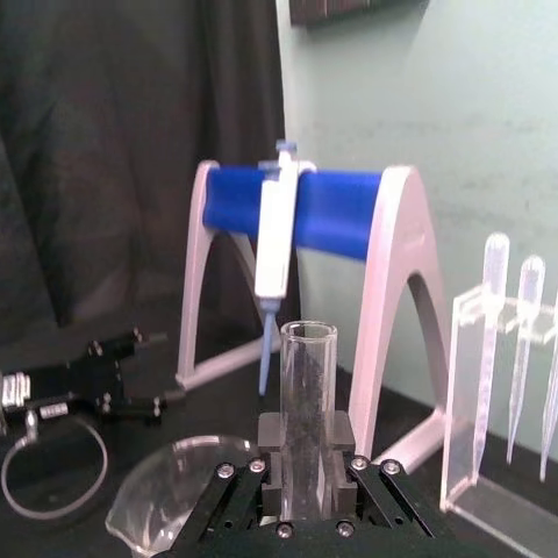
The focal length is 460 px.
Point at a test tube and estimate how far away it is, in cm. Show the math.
Position in the image: (309, 342)
Edges: (280, 420), (332, 421)
Span in pixels = √((332 - 280)² + (421 - 420)²) = 52 px
Physical span ≈ 1.6 cm
Distance = focal length × physical span / span in pixels = 460 × 1.6 / 52 = 14.2 cm
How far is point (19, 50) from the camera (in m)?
0.667
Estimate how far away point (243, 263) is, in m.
0.614
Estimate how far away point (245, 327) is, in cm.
75.2
